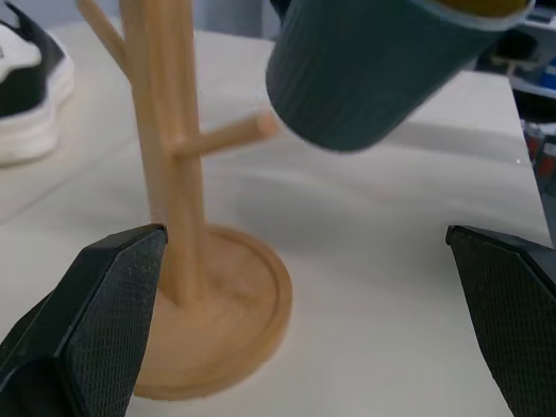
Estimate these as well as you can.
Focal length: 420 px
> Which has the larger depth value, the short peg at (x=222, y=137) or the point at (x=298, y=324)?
The point at (x=298, y=324)
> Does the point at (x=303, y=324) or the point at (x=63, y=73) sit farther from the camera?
The point at (x=63, y=73)
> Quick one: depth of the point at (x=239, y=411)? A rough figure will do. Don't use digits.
Two hundred seven millimetres
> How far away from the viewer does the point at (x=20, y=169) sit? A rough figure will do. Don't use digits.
Three hundred seventy-seven millimetres
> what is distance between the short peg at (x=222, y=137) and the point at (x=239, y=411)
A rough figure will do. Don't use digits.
One hundred thirty-six millimetres
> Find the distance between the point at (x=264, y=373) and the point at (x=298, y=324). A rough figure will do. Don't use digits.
Thirty-nine millimetres
